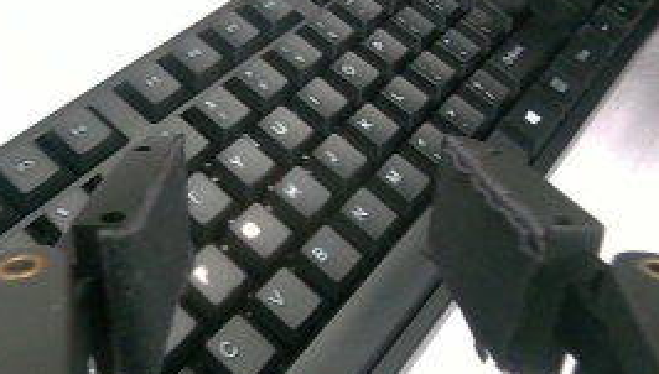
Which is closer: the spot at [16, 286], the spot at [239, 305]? The spot at [16, 286]
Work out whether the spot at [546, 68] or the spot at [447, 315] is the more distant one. The spot at [546, 68]
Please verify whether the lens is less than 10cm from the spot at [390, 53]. No
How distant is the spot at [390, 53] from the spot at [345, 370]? 11.6cm
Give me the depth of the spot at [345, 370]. 13.9cm
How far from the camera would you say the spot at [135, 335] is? 8.0cm
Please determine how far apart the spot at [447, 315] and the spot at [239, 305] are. 7.0cm
